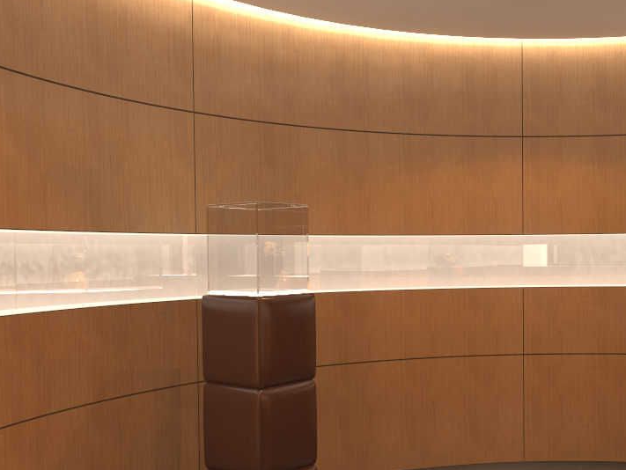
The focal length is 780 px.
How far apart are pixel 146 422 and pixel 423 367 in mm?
2156

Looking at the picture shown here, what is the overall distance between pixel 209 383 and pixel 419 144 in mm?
2478

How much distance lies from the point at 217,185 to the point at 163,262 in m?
0.64

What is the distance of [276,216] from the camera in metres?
4.24

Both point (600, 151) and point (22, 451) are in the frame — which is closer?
point (22, 451)

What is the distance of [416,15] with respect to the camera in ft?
17.3

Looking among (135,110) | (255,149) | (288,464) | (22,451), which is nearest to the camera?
(22,451)

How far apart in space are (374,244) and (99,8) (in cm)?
242

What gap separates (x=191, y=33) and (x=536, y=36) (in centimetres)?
255

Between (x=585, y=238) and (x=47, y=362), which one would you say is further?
(x=585, y=238)

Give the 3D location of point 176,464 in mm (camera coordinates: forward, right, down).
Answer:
(4712, -823, 1385)

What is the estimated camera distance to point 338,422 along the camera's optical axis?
550cm

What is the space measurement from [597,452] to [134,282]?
3717mm

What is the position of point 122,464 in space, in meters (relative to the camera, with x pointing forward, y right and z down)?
(4.39, -1.06, 1.29)

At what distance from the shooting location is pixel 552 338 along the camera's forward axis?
19.2 feet

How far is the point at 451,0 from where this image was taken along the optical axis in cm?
496

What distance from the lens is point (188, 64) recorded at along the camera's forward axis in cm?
487

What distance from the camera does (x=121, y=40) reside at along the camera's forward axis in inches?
177

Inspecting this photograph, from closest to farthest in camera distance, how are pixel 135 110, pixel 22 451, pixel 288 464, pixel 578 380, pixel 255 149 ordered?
pixel 22 451 < pixel 288 464 < pixel 135 110 < pixel 255 149 < pixel 578 380

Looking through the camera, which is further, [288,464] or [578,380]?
[578,380]

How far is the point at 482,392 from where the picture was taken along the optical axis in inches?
230

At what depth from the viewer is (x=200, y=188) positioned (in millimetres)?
4908

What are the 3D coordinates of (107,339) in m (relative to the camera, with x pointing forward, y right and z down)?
(4.33, -1.12, 0.57)
